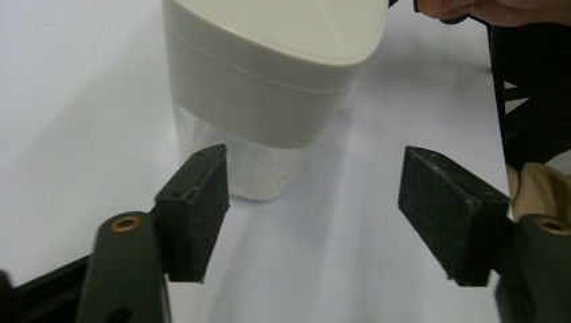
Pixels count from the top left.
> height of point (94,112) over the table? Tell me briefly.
Its height is 0.0 centimetres.
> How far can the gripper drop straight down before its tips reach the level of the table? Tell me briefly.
The tips are 7.6 centimetres up.
